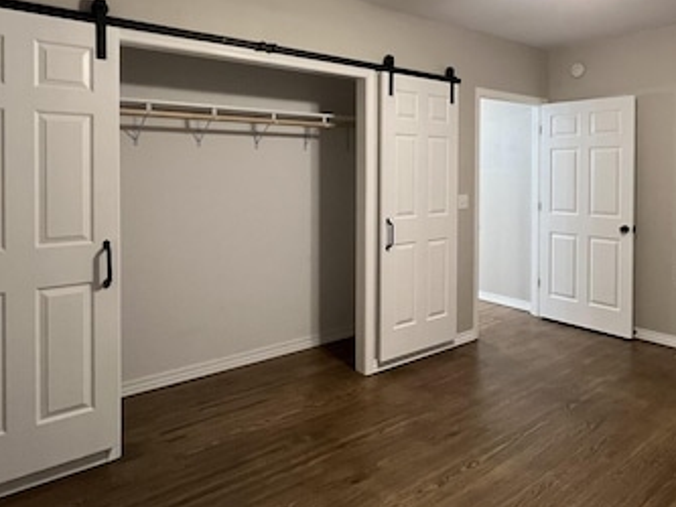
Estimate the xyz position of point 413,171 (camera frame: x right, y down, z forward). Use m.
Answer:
(0.57, -0.62, 3.82)

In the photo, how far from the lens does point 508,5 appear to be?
3.40m

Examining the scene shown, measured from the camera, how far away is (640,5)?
10.6ft

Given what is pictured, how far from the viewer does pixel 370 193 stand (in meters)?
3.69

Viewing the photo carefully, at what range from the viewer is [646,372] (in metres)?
3.61

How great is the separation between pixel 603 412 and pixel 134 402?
282cm

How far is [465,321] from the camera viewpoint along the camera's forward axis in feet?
14.6

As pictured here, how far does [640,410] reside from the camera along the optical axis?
307cm

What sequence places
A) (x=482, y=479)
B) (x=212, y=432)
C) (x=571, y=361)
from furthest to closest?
(x=571, y=361) > (x=212, y=432) > (x=482, y=479)

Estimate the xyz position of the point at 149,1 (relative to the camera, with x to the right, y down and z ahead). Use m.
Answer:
(-0.96, -1.33, 2.82)

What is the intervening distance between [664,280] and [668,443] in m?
1.84

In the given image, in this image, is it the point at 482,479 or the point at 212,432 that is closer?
the point at 482,479

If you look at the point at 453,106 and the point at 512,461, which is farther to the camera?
the point at 453,106

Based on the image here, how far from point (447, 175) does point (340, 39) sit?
51.6 inches

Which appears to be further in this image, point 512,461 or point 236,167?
point 236,167

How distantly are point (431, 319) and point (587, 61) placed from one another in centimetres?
268

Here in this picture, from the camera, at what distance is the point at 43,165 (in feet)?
8.51

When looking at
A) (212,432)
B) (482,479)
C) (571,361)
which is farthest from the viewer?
(571,361)

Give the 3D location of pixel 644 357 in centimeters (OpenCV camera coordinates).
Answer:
(236, 80, 388)

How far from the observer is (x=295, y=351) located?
441 centimetres

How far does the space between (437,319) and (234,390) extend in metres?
1.51

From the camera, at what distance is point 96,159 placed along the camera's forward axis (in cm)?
270

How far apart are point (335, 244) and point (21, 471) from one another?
7.96 ft
